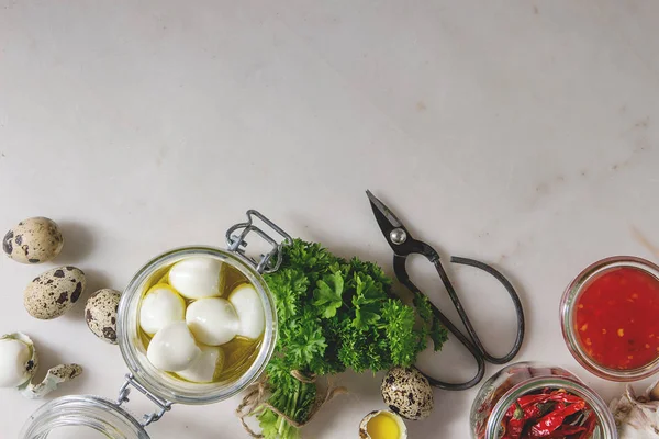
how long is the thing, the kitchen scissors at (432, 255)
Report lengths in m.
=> 0.117 metres
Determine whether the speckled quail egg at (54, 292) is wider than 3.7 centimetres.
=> Nope
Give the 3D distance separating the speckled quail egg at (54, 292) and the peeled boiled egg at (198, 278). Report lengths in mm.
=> 97 millimetres
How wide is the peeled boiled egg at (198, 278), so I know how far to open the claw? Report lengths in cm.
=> 2.0 centimetres
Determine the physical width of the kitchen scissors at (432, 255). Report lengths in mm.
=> 68 millimetres
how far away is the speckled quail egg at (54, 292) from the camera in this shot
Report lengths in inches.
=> 23.4 inches
